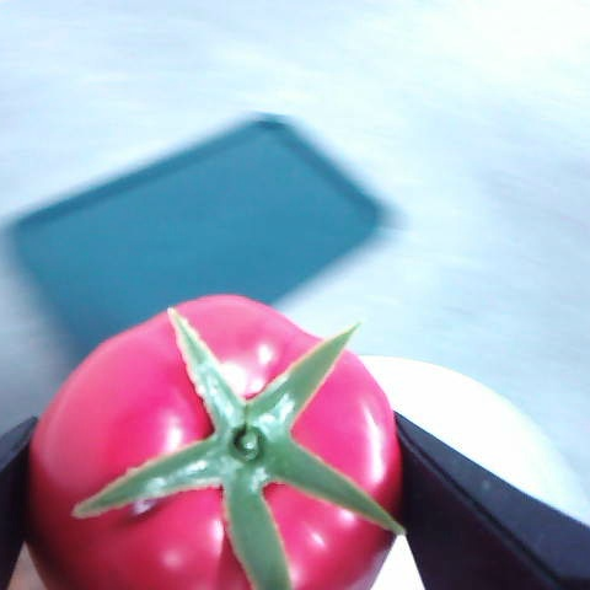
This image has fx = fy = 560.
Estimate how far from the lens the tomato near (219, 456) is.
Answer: 3.4 inches
